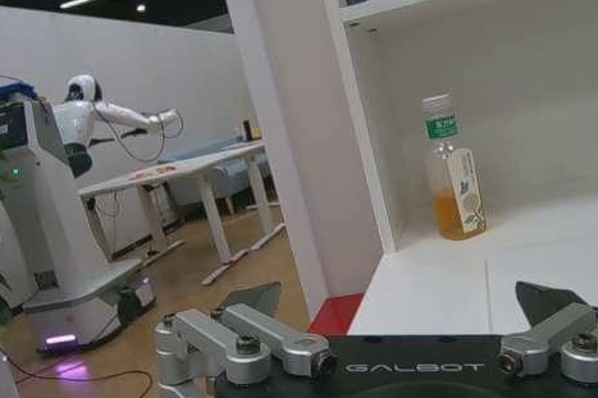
width of the bottle at x=452, y=174?
A: 10 cm
B: 6 cm
Answer: B
What's the biggest dimension of the bottle at x=452, y=174?
A: 10 cm
B: 39 cm
C: 20 cm
Answer: C
Say the depth of the green label at x=441, y=127.
A: 124 cm
B: 68 cm
Answer: B
